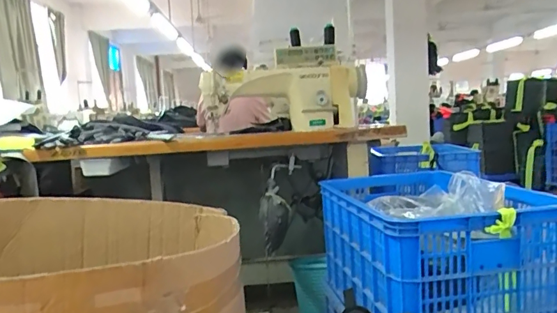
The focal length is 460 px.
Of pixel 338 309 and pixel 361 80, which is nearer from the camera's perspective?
pixel 338 309

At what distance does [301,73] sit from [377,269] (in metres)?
0.80

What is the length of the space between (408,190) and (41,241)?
107.2 cm

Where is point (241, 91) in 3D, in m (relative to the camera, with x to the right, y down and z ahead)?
(-0.135, -0.237, 1.656)

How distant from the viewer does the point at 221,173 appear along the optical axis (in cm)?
182.4

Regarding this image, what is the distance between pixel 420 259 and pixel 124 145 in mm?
940

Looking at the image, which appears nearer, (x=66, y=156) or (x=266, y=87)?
(x=66, y=156)

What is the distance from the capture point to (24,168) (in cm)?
130.4

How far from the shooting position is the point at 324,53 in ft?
5.44

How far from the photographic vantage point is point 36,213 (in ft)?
3.36

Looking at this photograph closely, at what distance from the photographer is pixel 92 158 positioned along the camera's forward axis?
4.515ft

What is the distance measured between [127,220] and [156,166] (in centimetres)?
55.3

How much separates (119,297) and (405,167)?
5.121 ft

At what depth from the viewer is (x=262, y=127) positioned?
1.60 m

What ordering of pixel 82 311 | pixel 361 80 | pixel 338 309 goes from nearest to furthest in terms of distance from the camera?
1. pixel 82 311
2. pixel 338 309
3. pixel 361 80

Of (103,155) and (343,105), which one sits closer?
(103,155)

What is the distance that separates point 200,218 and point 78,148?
1.909 ft

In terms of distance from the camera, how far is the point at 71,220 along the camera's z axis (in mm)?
1042

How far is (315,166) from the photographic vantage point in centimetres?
175.4

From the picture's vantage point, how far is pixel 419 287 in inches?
34.32

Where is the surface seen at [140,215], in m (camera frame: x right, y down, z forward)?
(-0.319, 0.137, 1.061)

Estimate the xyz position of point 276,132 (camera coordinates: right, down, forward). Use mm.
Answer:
(-5, -80, 1527)

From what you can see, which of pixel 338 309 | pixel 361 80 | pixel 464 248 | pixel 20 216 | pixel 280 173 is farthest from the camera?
pixel 280 173
